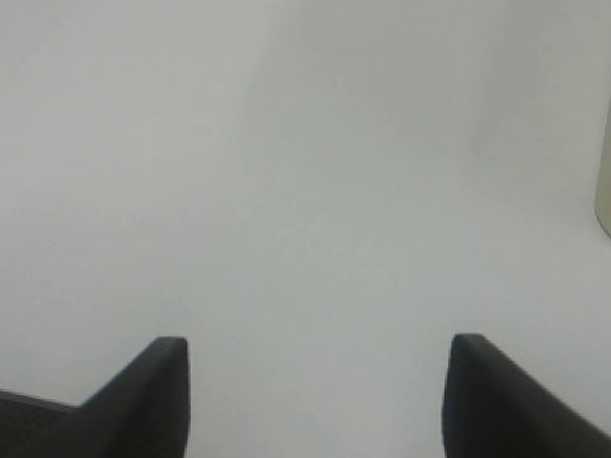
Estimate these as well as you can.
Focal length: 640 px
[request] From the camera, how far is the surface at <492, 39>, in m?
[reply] 0.469 metres or so.
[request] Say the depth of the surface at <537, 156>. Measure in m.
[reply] It's about 0.414 metres away.
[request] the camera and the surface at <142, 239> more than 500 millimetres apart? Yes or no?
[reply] No
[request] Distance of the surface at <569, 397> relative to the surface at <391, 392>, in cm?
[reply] That's roughly 9.2 centimetres.
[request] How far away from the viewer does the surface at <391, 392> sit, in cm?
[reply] Looks like 33.6 centimetres.
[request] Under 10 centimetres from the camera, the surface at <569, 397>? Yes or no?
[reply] No
